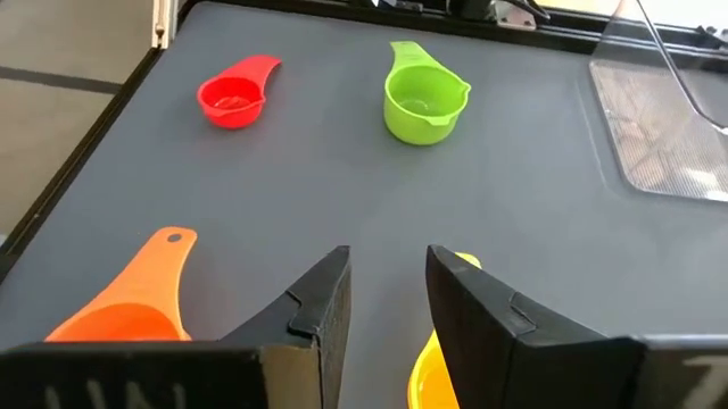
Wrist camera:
Q: To nest the orange cup located at [132, 311] onto the green cup located at [425, 91], which horizontal direction must the orange cup located at [132, 311] move as the camera sees it: left or right?
A: Right
Q: To avoid crossing, the arm entering from the image's left edge should take which object, the green cup located at [425, 91] or the orange cup located at [132, 311]?
A: The orange cup
Q: With depth measured from the camera, does `depth(the green cup located at [425, 91]) < depth(the orange cup located at [132, 311])` hold?
A: No
Q: If a second camera were placed far out along the first camera's view direction, facing back at it, which object would it see as more distant, the orange cup located at [132, 311] or the green cup located at [425, 91]?
A: The orange cup
